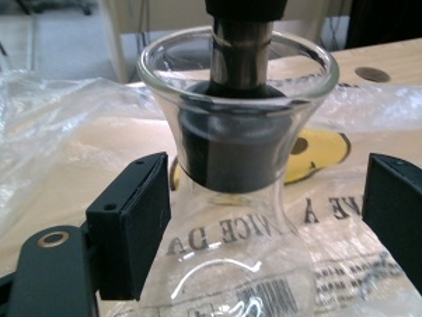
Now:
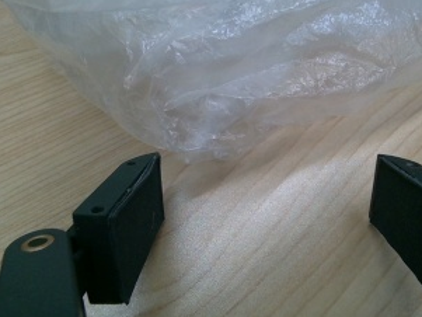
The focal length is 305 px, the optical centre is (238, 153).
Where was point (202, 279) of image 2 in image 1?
out of view
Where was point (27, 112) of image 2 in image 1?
out of view
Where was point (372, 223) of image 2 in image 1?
on the gripper
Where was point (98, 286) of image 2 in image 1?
on the gripper
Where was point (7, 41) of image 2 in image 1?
out of view
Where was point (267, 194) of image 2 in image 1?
out of view
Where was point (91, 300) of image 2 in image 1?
on the gripper
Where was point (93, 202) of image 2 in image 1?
on the gripper
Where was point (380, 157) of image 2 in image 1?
on the gripper
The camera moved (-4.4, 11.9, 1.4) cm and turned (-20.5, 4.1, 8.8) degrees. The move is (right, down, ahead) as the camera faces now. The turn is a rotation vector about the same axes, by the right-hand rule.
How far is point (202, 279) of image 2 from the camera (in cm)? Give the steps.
In image 1: out of view, so can't triangulate
Estimated depth: about 9.6 cm
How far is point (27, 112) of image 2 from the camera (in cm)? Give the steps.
In image 1: out of view, so can't triangulate
Estimated depth: about 12.7 cm
